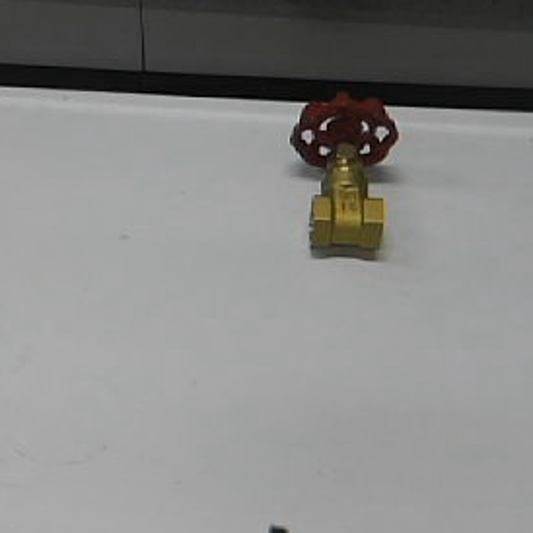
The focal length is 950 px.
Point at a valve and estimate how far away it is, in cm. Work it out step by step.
Location: (343, 133)
Edges: (344, 94), (344, 244)
Span in pixels = 244 - 94 = 150 px
Actual span: about 7.3 cm
Depth = focal length * actual span / span in pixels = 950 * 7.3 / 150 = 46.2 cm
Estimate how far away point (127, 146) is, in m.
0.503
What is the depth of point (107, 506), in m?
0.366
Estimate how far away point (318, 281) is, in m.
0.448
